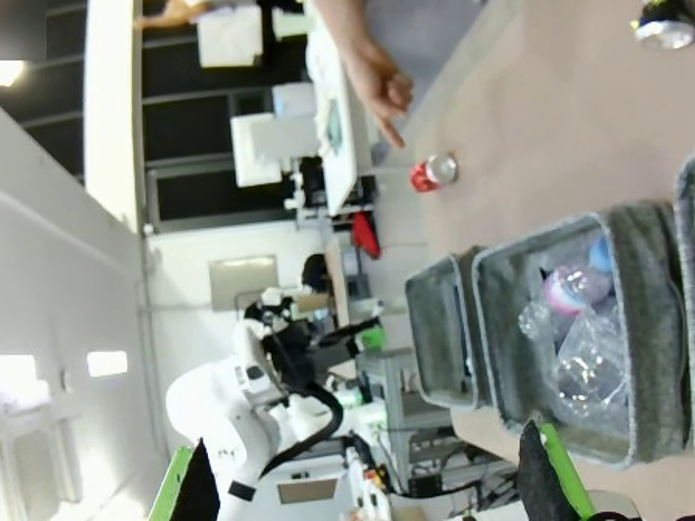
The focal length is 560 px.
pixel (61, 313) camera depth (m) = 3.51
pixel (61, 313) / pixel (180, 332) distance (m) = 2.22
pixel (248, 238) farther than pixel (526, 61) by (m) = 5.22
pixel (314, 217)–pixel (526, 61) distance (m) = 5.24
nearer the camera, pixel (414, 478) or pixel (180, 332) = pixel (414, 478)
